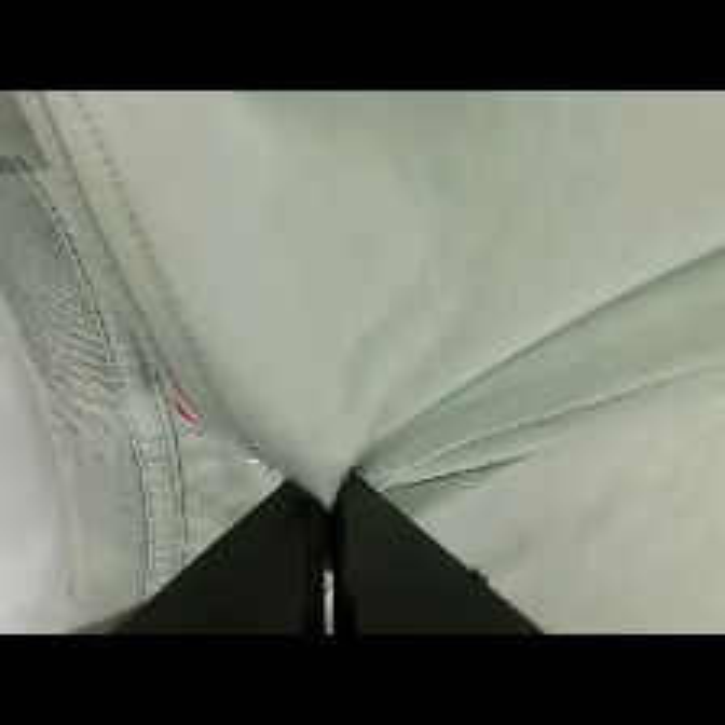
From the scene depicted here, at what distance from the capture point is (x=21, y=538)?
211 mm
